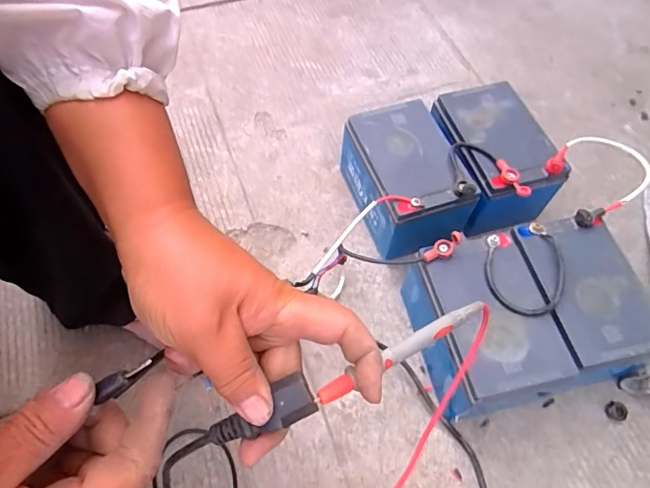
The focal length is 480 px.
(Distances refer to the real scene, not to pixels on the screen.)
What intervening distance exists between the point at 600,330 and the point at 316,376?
0.27 meters

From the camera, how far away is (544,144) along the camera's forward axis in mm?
550

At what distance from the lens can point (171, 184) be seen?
24.5 centimetres

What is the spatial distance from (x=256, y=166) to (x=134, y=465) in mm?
471

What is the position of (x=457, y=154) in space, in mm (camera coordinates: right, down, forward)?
(149, -101, 541)

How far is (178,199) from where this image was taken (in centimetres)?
24.5

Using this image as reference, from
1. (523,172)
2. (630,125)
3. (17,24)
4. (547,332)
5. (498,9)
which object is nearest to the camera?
(17,24)

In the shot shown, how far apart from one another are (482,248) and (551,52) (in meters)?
0.47

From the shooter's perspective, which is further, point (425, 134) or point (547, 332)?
point (425, 134)

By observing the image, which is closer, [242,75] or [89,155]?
[89,155]

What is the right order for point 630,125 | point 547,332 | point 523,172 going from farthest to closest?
point 630,125 → point 523,172 → point 547,332

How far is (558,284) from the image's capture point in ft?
1.51

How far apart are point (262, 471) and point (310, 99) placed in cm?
50.0

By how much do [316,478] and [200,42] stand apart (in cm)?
65.3

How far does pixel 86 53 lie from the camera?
226 millimetres

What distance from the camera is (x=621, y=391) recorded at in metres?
0.51

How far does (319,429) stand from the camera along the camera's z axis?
1.562ft

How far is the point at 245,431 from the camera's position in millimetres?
240

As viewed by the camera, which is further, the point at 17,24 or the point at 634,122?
the point at 634,122

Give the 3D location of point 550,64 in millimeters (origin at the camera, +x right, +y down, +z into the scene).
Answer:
(351, -280, 754)

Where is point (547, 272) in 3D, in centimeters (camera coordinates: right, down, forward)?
(21.5, 2.8, 46.7)

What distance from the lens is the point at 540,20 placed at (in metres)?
0.81

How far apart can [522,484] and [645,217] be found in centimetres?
38.8
